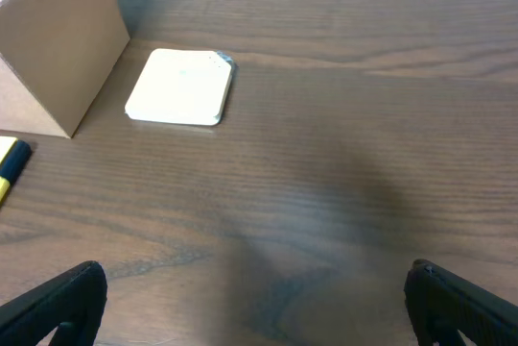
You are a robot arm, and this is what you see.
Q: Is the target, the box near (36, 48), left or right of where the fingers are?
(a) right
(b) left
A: (b) left
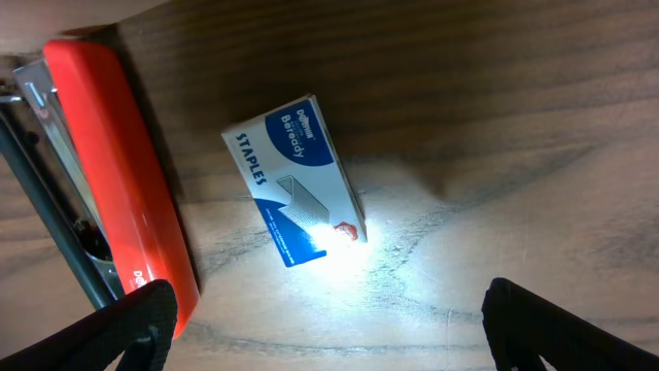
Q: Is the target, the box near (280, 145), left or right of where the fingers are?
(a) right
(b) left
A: (b) left
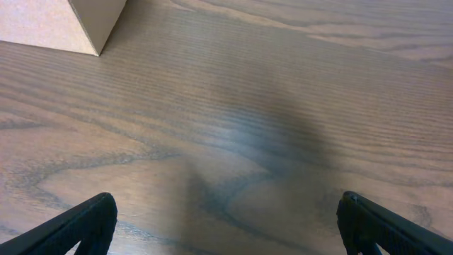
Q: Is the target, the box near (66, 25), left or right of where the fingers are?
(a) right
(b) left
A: (b) left
